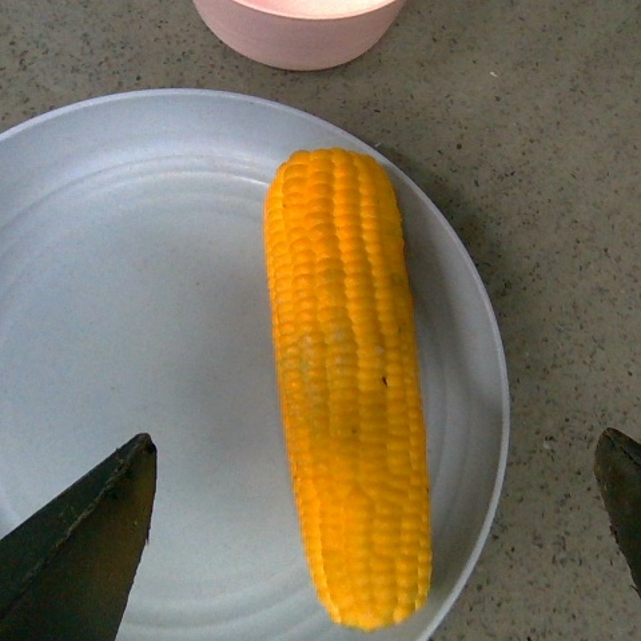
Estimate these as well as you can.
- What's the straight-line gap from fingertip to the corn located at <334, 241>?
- about 9.1 cm
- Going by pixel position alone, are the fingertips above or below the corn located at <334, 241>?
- below
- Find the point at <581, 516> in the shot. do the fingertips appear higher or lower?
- higher
